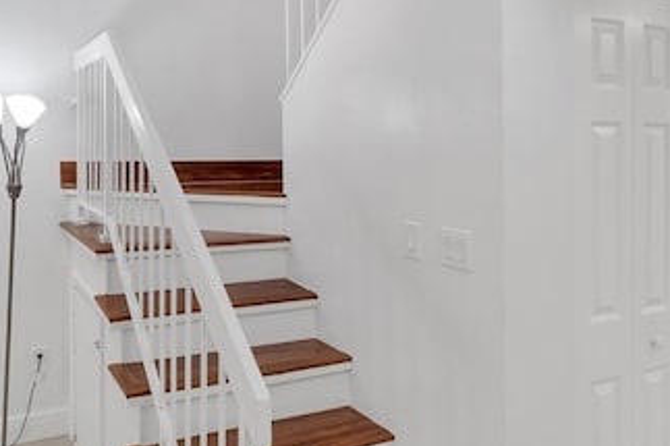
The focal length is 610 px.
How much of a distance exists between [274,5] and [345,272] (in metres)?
2.14

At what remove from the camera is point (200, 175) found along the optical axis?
343 cm

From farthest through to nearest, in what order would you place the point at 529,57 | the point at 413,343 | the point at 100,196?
the point at 100,196 → the point at 413,343 → the point at 529,57

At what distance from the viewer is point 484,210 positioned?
1.82 meters

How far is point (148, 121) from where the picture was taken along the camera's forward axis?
6.04ft

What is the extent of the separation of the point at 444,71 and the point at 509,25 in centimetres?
25

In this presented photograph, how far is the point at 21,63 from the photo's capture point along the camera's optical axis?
2774 millimetres

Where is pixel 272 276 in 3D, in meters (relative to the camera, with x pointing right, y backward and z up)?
(-0.30, -2.79, -0.24)

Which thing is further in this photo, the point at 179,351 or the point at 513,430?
the point at 179,351

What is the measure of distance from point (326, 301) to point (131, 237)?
85 centimetres

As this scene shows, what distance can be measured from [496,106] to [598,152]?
1.41ft

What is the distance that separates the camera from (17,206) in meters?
2.81

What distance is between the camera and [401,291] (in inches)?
84.9

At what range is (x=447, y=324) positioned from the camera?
1.99 metres

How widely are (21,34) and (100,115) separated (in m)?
0.81

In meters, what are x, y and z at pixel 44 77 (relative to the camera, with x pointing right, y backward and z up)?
(-1.49, -2.84, 0.74)

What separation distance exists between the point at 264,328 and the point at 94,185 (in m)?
1.00

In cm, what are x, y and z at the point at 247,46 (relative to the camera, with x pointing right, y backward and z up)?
(-55, -369, 111)

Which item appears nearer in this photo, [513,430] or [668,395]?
[513,430]

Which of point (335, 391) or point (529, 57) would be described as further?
point (335, 391)

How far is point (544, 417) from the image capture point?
191cm

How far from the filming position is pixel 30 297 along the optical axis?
2904 millimetres

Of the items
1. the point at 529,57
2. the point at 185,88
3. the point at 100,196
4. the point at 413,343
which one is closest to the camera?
the point at 529,57
